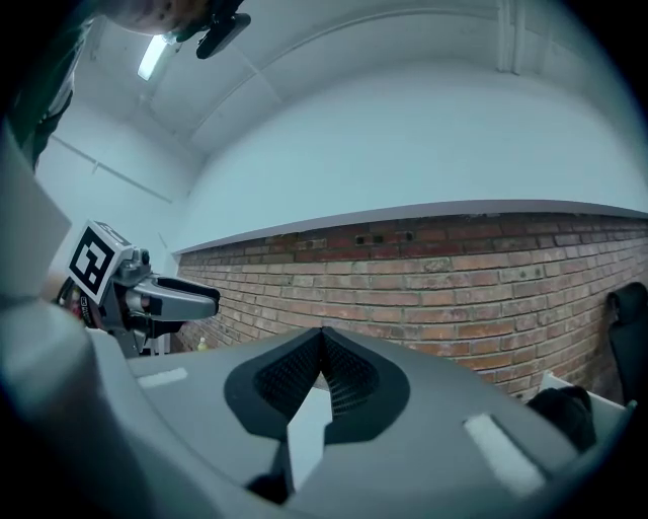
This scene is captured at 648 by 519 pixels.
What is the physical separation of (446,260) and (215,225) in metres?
1.373

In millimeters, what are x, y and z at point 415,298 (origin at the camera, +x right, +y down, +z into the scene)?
(322, 151, 483)

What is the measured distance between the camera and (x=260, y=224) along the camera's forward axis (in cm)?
72.6

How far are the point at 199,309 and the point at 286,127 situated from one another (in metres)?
1.367

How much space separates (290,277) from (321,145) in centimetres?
70.8

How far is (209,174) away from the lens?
1.540 meters

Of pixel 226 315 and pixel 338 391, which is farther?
pixel 226 315

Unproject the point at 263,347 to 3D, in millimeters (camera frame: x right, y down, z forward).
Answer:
(-31, 47, 69)

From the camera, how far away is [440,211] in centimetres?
44.6

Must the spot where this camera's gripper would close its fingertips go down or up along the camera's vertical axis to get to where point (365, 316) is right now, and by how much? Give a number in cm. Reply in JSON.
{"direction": "down", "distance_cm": 17.5}

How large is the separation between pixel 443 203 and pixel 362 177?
0.303 meters

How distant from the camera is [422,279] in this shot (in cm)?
49.0

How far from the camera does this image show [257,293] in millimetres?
801

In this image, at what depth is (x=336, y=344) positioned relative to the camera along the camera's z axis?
82mm

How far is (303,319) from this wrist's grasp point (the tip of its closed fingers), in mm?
589

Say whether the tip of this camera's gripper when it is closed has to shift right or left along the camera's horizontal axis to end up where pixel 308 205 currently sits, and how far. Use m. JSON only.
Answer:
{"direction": "left", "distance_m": 0.061}

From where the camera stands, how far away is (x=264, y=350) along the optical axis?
6.6cm

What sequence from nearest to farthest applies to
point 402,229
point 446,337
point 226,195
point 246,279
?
point 446,337, point 402,229, point 246,279, point 226,195

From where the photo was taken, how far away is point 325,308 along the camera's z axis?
0.614 meters

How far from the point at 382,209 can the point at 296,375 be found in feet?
1.694

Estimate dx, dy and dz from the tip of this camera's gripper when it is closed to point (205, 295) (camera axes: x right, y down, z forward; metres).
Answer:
(-0.137, -0.005, 0.048)

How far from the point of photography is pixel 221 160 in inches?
58.10

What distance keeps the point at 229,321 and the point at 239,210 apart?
71.6cm

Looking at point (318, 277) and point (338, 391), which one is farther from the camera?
point (318, 277)

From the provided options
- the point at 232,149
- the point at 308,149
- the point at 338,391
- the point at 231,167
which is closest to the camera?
the point at 338,391

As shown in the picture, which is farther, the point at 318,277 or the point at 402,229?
the point at 318,277

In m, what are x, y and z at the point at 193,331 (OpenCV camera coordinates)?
(-1.163, 0.680, 1.033)
